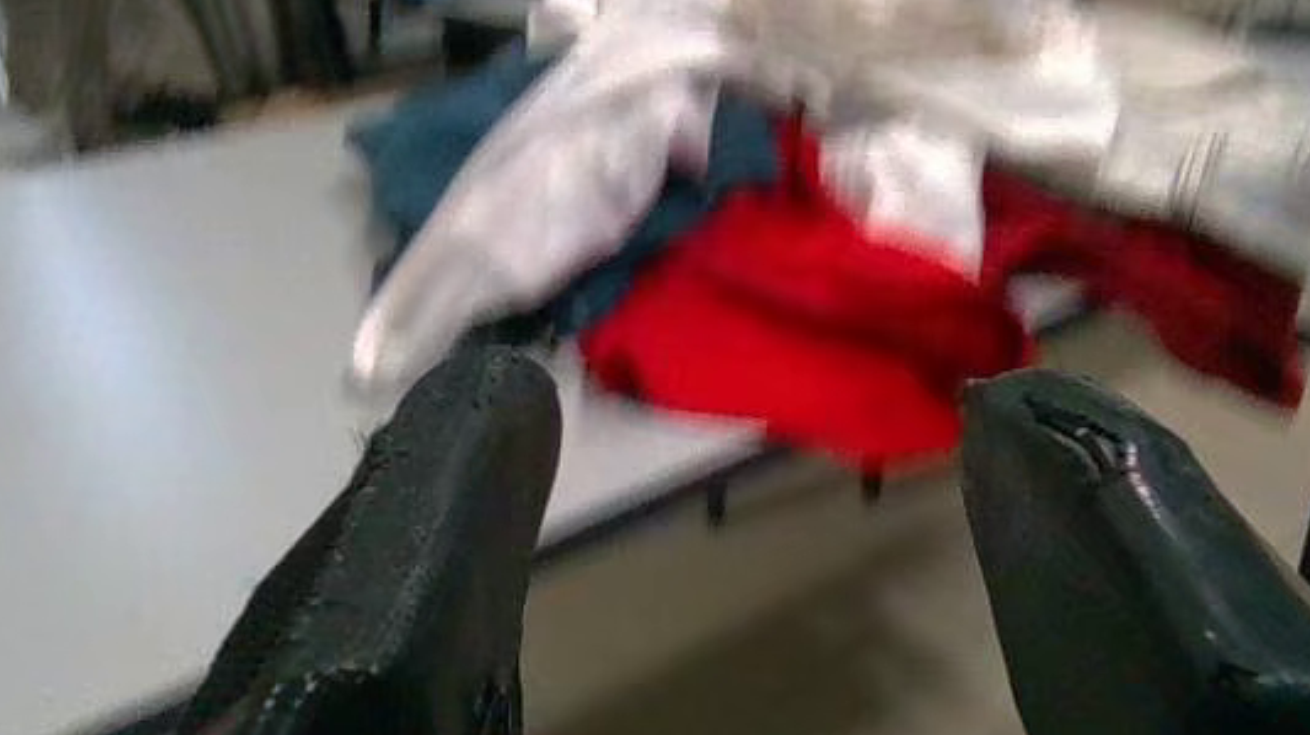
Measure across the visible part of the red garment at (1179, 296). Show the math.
Real span ≈ 15.6 cm
Edge pixels: (986, 218), (1298, 345)
Span in pixels = √((1298 - 986)² + (345 - 218)²) = 337 px
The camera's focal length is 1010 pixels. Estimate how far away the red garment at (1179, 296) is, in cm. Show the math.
Depth = focal length · real span / span in pixels = 1010 · 15.6 / 337 = 46.8 cm
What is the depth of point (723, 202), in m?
0.482
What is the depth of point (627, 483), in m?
0.363
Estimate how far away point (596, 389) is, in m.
0.416
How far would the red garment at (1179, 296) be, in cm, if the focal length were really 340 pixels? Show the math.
Depth = focal length · real span / span in pixels = 340 · 15.6 / 337 = 15.7 cm
